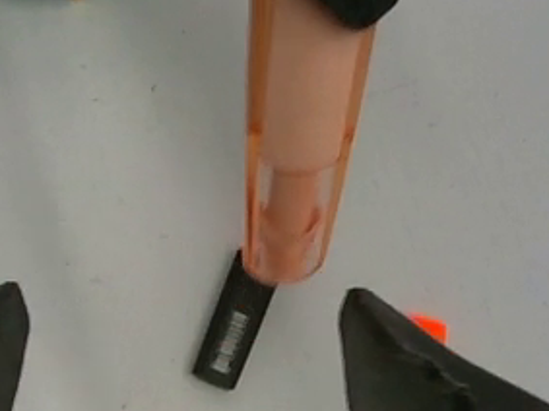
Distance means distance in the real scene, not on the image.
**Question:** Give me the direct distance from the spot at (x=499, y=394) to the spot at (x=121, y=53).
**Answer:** roughly 39.9cm

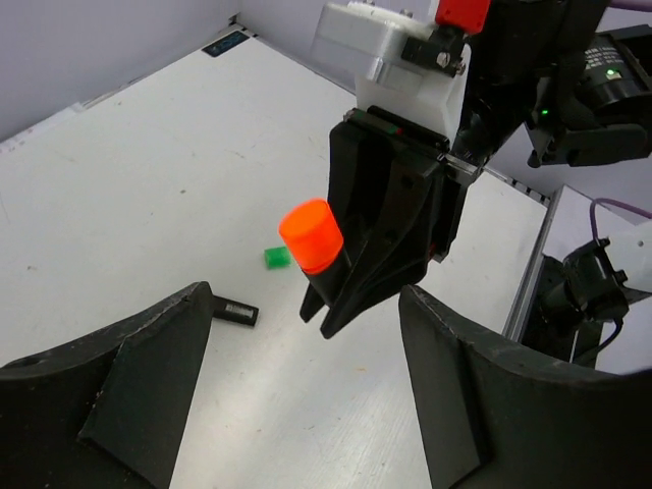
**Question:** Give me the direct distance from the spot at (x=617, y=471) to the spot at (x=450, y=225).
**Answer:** roughly 20.2cm

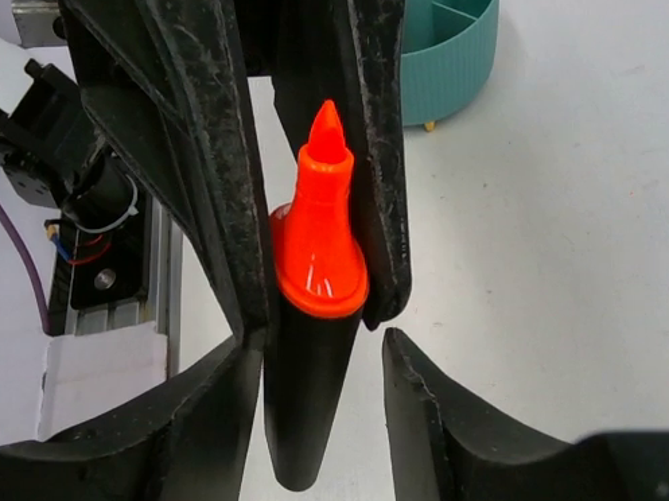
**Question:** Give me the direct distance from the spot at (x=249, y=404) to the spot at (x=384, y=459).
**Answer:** roughly 23.9cm

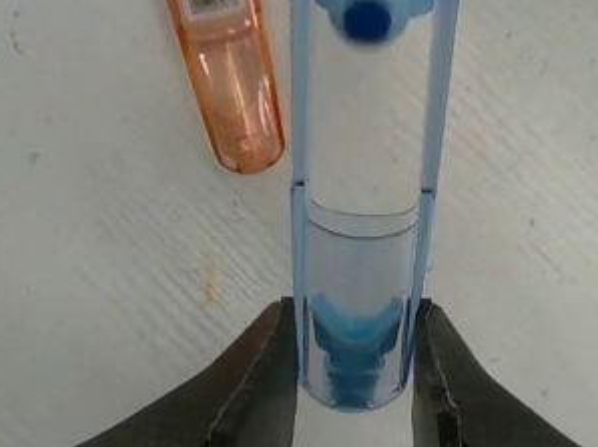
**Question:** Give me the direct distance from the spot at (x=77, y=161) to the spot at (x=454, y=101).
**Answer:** roughly 11.2cm

